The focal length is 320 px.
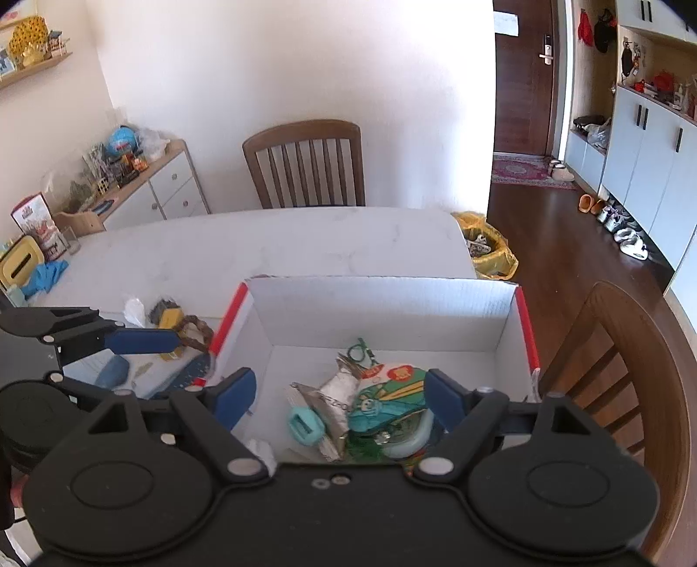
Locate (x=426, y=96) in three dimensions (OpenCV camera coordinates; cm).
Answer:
(30.2, -72.9, 98.3)

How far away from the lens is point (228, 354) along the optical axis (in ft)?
0.95

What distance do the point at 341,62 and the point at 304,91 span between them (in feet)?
0.58

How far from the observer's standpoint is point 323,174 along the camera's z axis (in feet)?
3.96

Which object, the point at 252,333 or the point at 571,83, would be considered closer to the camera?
the point at 252,333

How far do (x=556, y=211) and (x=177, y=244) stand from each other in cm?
224.6

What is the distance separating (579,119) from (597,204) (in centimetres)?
84.0

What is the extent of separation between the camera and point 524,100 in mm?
2067

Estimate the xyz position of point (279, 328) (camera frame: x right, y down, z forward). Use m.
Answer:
(-0.074, 0.035, 0.373)

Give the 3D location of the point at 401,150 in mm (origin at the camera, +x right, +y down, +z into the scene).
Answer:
(230, -574, 1157)

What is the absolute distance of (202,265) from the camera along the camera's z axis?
0.55 meters

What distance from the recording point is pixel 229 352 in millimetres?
290

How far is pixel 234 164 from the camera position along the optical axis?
1.27m

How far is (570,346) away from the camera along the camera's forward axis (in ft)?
1.51

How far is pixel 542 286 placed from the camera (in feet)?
4.56

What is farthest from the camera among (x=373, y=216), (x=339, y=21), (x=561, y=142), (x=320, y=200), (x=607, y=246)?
(x=561, y=142)

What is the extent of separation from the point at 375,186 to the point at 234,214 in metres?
0.78

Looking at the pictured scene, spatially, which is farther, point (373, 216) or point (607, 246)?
point (607, 246)

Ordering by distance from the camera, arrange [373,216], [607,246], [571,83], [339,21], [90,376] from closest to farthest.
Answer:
[90,376] → [373,216] → [339,21] → [607,246] → [571,83]

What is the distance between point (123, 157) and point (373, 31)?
3.527 ft

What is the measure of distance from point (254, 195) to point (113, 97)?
0.89 meters

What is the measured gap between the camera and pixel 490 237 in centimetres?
121.8
